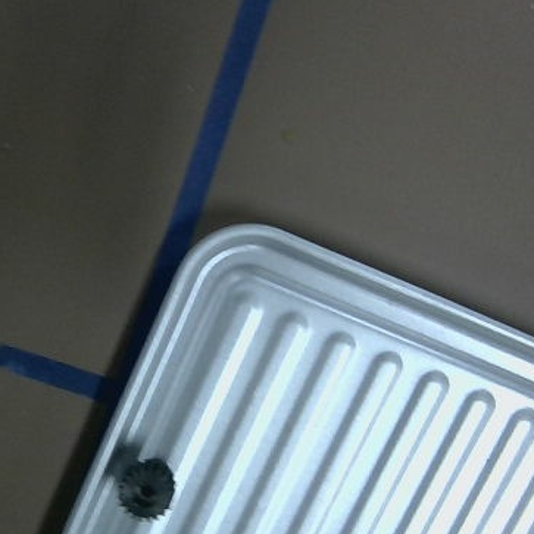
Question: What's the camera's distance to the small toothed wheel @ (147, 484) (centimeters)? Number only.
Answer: 26.1

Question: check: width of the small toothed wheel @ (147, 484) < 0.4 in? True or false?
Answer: false

